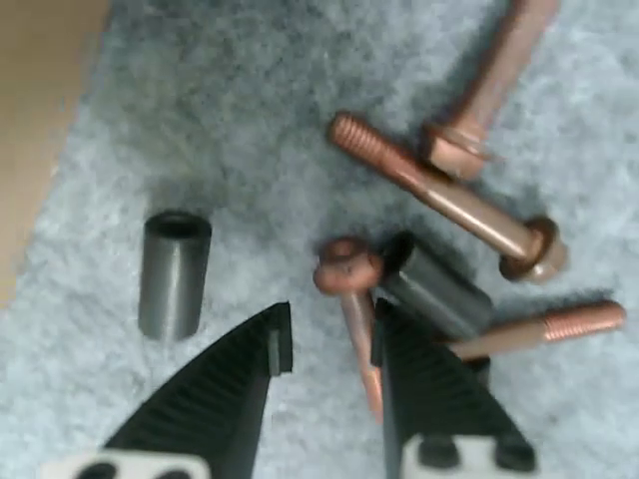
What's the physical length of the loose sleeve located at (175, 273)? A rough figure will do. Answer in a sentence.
Physically, the loose sleeve located at (175, 273) is about 4 cm in length.
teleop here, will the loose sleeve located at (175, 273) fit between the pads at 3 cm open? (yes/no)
yes
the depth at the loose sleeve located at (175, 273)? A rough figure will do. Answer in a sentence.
Relative to the camera, the loose sleeve located at (175, 273) sits at a depth of 12 cm.
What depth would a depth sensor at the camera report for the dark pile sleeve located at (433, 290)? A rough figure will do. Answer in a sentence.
The dark pile sleeve located at (433, 290) lies at roughly 13 cm from the camera.
